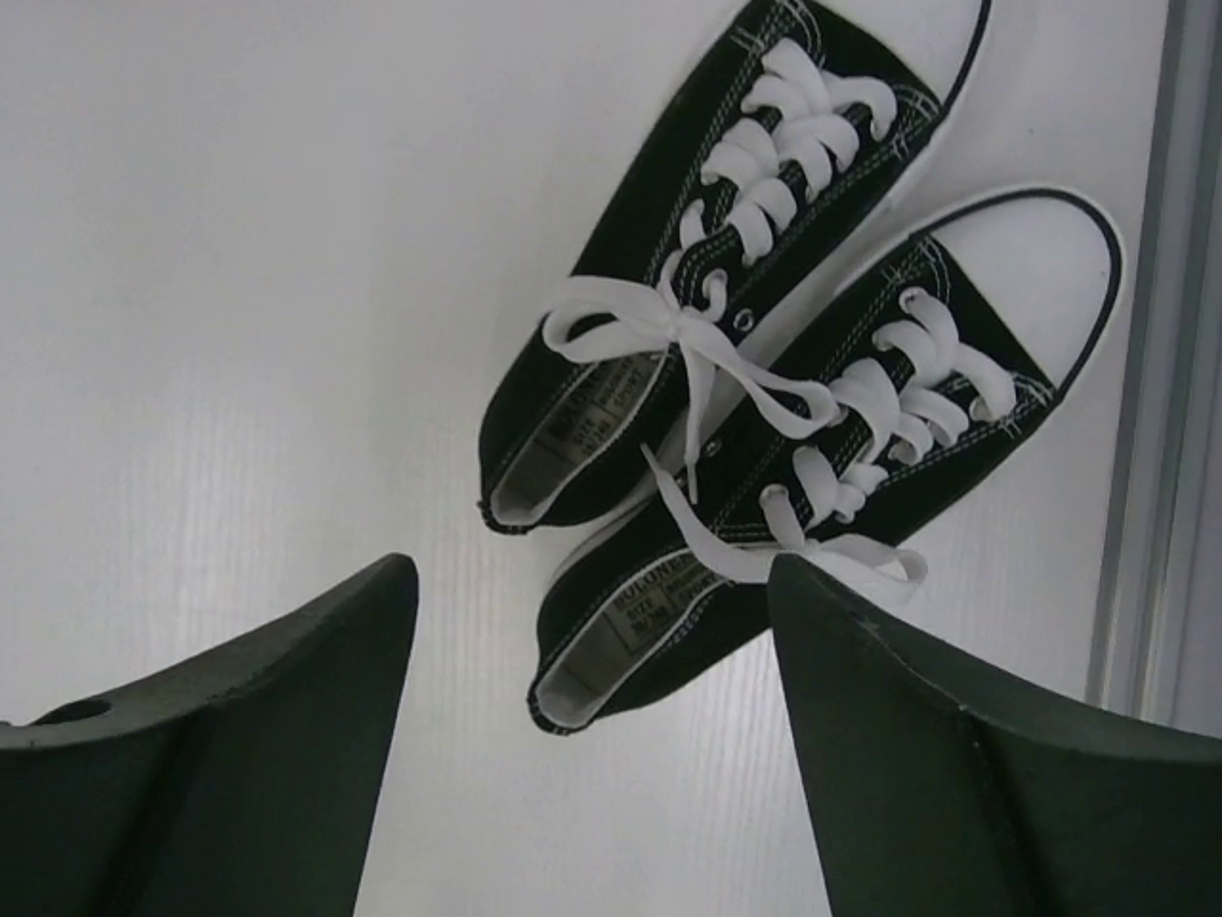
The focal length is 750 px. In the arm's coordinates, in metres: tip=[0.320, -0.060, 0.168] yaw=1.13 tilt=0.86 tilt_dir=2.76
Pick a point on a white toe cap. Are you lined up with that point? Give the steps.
White toe cap: at (1041, 253)
Where the gripper would land if it went straight down: (619, 515)
Offset right in the picture ≈ 0.142 m
Offset up in the picture ≈ 0.091 m
Picture right, in the arm's axes = (cos(yaw), sin(yaw)) = (cos(1.13), sin(1.13)) = (0.427, 0.904)
Picture up, in the arm's axes = (-sin(yaw), cos(yaw)) = (-0.904, 0.427)
Move = offset right × picture right + offset up × picture up = 0.142 × (0.427, 0.904) + 0.091 × (-0.904, 0.427) = (-0.022, 0.167) m
New position = tip + move = (0.320, -0.060) + (-0.022, 0.167) = (0.298, 0.107) m
Length of the move = √((-0.022)² + 0.167²) = 0.168 m
Lined up (within 0.02 m)? 0.168 ≥ 0.02, so no
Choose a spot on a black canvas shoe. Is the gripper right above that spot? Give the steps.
Black canvas shoe: at (948, 352)
Where the gripper would land if it went straight down: (619, 515)
Offset right in the picture ≈ 0.106 m
Offset up in the picture ≈ 0.056 m
Picture right, in the arm's axes = (cos(yaw), sin(yaw)) = (cos(1.13), sin(1.13)) = (0.427, 0.904)
Picture up, in the arm's axes = (-sin(yaw), cos(yaw)) = (-0.904, 0.427)
Move = offset right × picture right + offset up × picture up = 0.106 × (0.427, 0.904) + 0.056 × (-0.904, 0.427) = (-0.005, 0.120) m
New position = tip + move = (0.320, -0.060) + (-0.005, 0.120) = (0.315, 0.060) m
Length of the move = √((-0.005)² + 0.120²) = 0.120 m
Lined up (within 0.02 m)? 0.120 ≥ 0.02, so no
